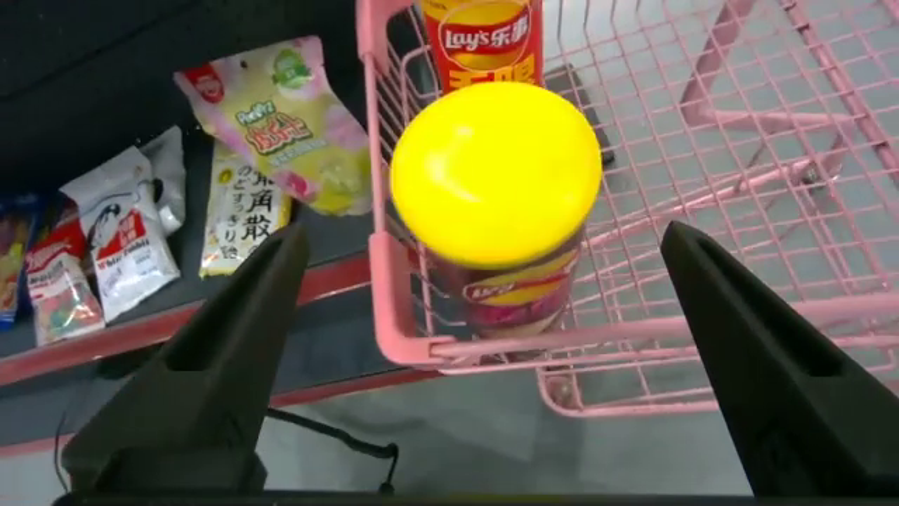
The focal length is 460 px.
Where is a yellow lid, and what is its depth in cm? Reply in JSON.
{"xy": [497, 160], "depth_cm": 14.2}
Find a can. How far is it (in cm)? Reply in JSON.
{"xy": [485, 33], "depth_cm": 24.1}
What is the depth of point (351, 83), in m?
0.632
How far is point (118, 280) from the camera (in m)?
0.633
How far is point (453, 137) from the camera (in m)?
0.149
